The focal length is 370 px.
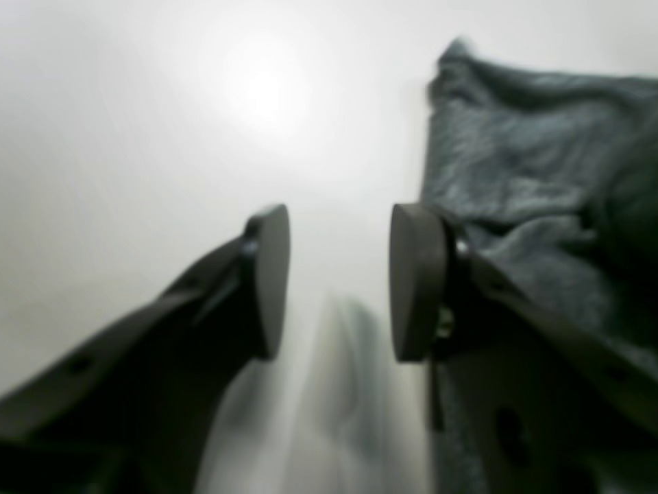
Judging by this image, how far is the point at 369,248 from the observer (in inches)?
6.02

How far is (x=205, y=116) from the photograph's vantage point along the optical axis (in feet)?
0.480

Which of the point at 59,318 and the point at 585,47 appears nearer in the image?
the point at 59,318

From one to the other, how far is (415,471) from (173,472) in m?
0.106

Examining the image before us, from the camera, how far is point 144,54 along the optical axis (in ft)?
0.473

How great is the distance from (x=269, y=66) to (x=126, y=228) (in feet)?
0.278

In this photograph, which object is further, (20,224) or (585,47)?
(585,47)

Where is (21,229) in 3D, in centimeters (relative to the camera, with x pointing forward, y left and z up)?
(12.9, 10.4, 0.6)

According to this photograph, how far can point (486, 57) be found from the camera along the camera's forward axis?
18.1 cm

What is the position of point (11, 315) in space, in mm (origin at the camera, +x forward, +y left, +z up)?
(126, 105, -23)

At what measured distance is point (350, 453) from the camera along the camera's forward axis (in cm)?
14.0

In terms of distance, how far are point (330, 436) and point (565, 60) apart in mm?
218

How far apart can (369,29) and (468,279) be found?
0.135m

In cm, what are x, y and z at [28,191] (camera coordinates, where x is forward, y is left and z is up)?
(13.1, 10.3, 1.9)

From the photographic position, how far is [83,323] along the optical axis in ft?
0.426

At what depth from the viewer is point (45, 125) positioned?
0.135 meters

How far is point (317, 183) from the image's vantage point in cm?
15.2

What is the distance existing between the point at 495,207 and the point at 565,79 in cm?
7.5

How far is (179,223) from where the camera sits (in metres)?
0.140
